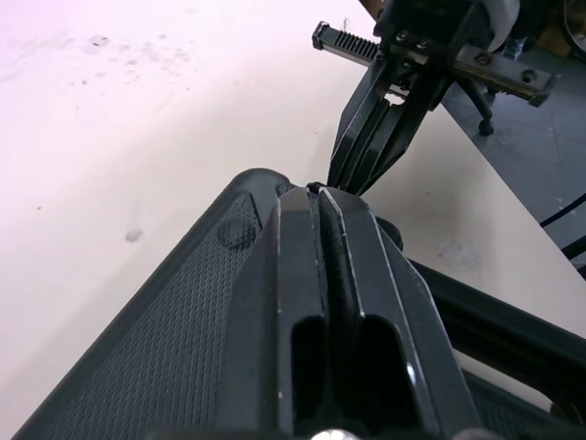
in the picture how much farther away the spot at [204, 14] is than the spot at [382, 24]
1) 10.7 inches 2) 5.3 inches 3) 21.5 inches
1) 10.7 inches
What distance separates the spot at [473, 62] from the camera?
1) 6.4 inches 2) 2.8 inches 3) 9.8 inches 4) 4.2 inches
1) 6.4 inches
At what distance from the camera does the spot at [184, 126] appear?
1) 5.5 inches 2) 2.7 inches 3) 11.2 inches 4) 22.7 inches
3) 11.2 inches
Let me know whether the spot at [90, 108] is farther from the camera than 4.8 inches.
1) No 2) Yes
2) Yes
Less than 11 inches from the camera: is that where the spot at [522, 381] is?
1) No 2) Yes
2) Yes
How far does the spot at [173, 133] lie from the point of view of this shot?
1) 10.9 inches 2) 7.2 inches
1) 10.9 inches
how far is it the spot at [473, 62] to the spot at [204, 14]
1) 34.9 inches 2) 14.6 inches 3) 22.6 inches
2) 14.6 inches
